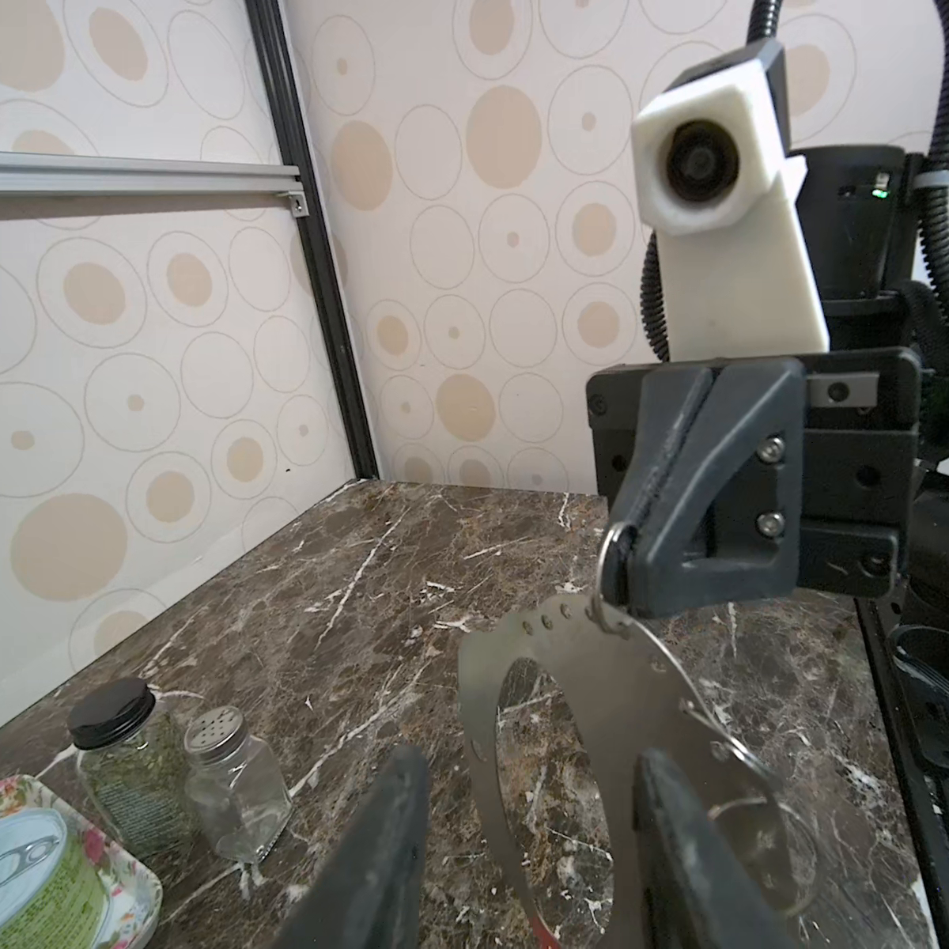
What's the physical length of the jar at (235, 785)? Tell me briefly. Roughly 0.098m.
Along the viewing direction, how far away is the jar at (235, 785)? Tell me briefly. Roughly 0.319m from the viewpoint.
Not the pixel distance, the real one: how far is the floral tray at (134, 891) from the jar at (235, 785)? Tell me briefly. Just about 0.093m.
